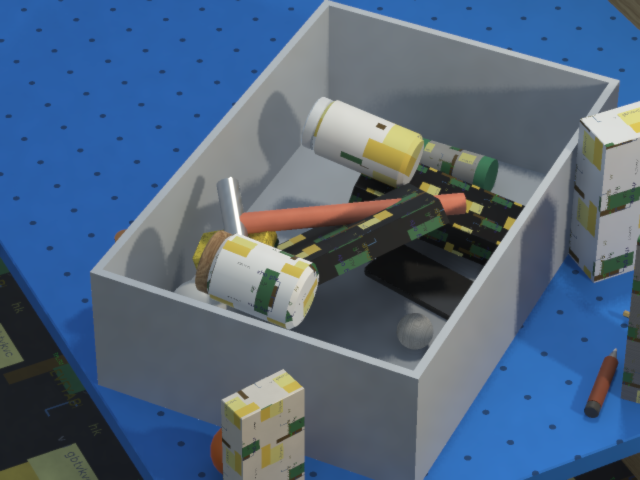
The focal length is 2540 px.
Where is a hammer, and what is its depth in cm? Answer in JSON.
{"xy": [306, 214], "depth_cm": 295.5}
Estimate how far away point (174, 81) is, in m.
3.39
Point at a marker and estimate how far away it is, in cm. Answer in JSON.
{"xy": [601, 385], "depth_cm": 290.2}
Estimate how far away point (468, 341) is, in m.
2.82
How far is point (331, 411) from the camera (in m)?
2.77
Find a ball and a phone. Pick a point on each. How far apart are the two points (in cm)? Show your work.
Ball: pixel (415, 331), depth ≈ 294.2 cm
Phone: pixel (420, 280), depth ≈ 305.4 cm
Offset across the image ≈ 5.8 cm
Depth offset = 305.4 − 294.2 = 11.2 cm
Total distance = √(offset across the image² + depth offset²) = √(5.8² + 11.2²) = 12.6 cm
